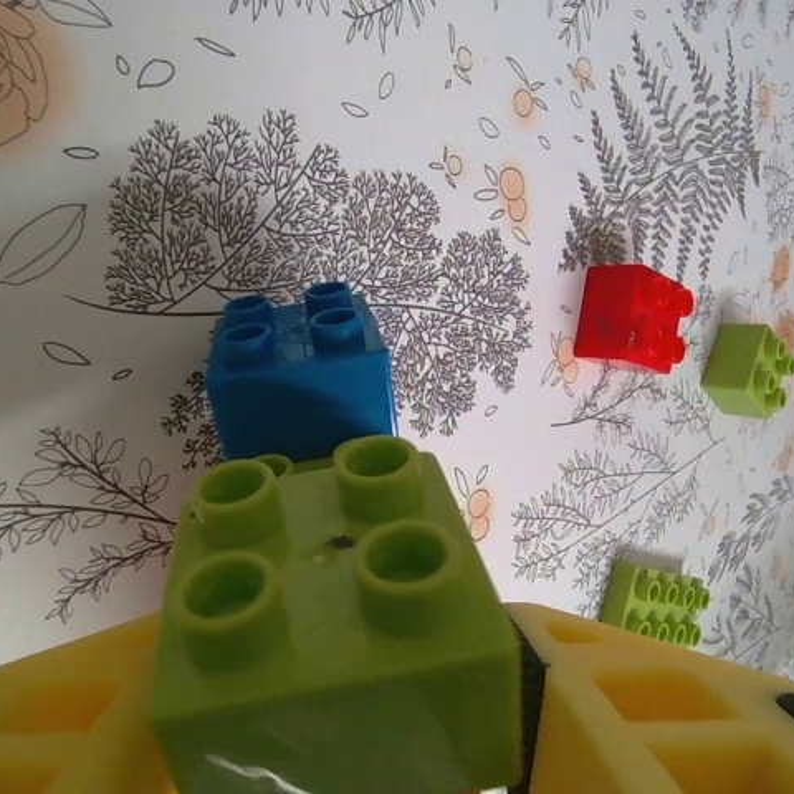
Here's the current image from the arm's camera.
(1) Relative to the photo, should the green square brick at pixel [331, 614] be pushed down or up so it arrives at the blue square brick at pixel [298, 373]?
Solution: up
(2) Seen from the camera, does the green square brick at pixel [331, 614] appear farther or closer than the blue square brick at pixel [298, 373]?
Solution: closer
